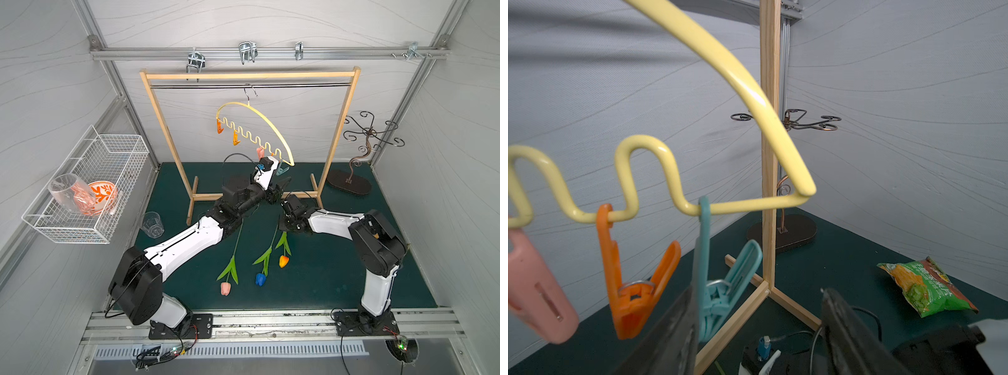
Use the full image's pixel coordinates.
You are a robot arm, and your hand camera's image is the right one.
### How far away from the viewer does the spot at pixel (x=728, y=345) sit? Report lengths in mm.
388 mm

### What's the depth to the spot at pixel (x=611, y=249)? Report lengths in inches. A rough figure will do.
5 in

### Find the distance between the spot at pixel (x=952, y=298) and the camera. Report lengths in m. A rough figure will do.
0.42 m

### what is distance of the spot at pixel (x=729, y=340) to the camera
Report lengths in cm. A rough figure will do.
39 cm

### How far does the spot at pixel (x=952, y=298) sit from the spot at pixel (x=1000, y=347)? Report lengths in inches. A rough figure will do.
15 in

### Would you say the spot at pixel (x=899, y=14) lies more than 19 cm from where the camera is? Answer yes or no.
yes

